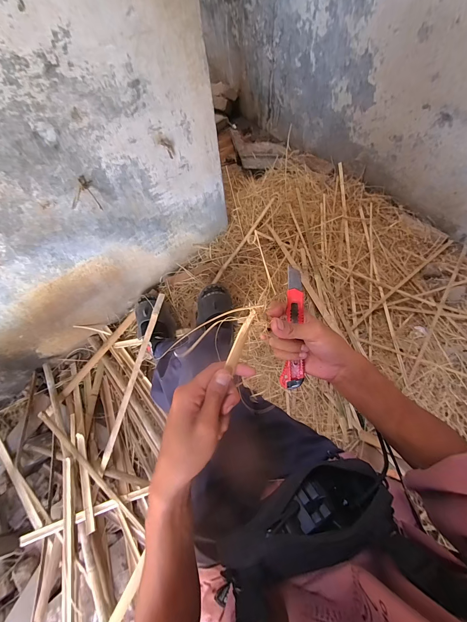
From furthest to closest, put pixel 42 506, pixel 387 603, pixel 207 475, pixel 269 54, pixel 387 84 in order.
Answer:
pixel 269 54, pixel 387 84, pixel 42 506, pixel 207 475, pixel 387 603

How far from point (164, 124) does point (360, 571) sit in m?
0.930

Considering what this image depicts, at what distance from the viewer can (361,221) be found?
1.160 meters

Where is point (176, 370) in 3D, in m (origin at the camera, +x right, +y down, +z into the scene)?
(-0.116, 0.122, 0.545)

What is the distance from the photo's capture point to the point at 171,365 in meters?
0.555

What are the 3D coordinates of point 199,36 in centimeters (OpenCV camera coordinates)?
(-7.8, -63.1, 61.4)

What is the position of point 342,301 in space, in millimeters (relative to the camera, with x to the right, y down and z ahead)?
(414, -35, 1016)

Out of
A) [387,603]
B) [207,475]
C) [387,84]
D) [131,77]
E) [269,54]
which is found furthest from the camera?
[269,54]

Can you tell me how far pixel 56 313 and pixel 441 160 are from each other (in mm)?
1465

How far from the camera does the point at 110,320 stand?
1073 millimetres

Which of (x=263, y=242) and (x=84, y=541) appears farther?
(x=263, y=242)

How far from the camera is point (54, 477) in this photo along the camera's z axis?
0.833 metres

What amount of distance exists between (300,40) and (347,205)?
69.5 centimetres

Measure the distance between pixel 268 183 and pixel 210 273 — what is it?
19.92 inches

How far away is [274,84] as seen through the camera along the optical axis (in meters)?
1.338

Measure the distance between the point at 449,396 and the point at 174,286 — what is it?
103.1 centimetres

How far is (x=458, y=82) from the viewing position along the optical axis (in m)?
0.828

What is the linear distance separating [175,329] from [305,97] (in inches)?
48.53

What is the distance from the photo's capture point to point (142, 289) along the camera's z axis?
1085 mm

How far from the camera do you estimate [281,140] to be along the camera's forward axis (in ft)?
4.932

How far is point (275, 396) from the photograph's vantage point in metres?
0.894

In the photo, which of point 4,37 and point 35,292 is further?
point 35,292

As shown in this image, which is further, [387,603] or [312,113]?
[312,113]
